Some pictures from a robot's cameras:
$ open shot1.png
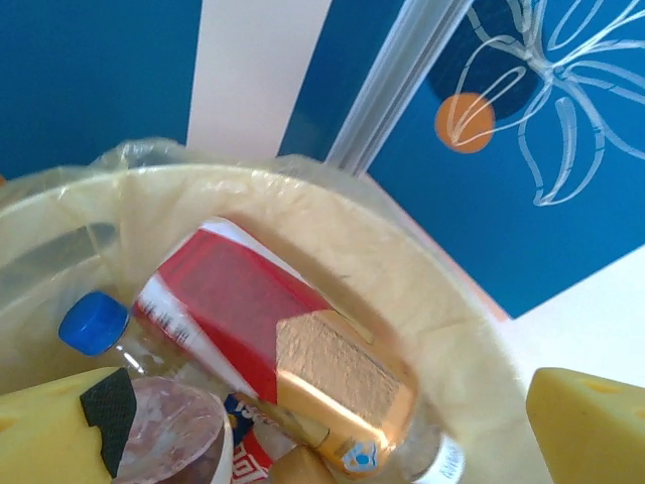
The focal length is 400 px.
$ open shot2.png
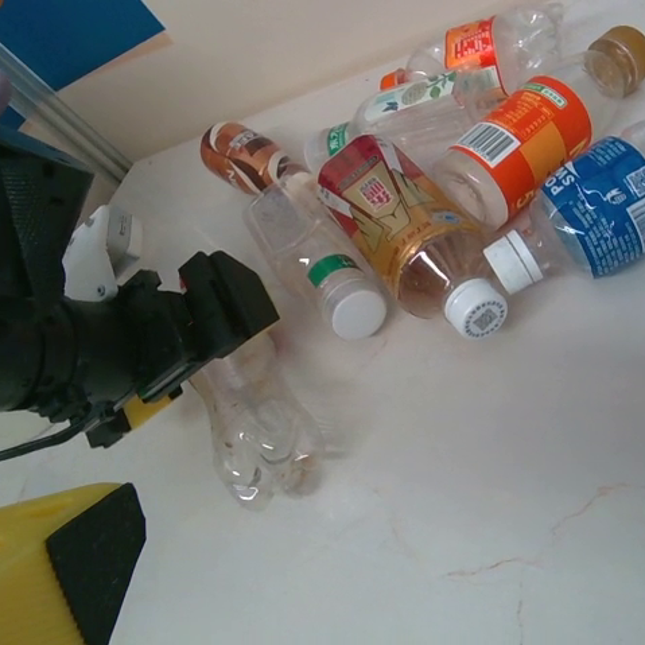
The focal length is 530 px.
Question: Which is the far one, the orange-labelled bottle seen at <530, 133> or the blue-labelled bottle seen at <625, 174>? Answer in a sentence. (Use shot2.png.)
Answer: Comparing the orange-labelled bottle seen at <530, 133> with the blue-labelled bottle seen at <625, 174>, the object at greater depth is the orange-labelled bottle.

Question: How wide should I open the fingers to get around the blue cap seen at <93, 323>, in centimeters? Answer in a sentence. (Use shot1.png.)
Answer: Side to side, the width of the blue cap seen at <93, 323> is about 2.9 centimeters.

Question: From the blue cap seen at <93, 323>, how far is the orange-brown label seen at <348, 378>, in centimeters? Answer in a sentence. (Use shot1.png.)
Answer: The distance from the blue cap seen at <93, 323> to the orange-brown label seen at <348, 378> is 13.2 centimeters.

